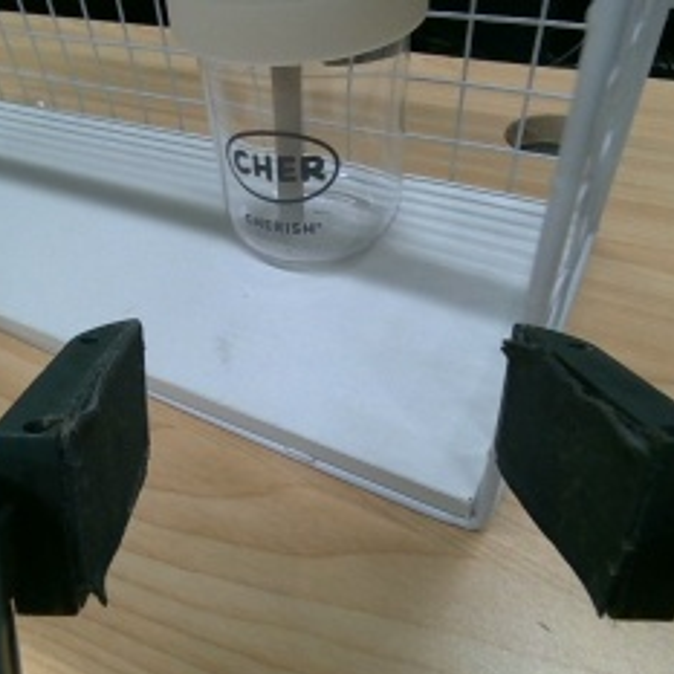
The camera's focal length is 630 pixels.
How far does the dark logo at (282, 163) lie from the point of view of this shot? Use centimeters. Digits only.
20.9
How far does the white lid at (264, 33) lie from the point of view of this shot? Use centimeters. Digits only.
18.0
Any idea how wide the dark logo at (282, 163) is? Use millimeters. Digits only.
23
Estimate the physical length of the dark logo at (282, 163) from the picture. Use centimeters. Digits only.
3.9
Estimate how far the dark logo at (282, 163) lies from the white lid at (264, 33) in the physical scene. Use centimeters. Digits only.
4.2
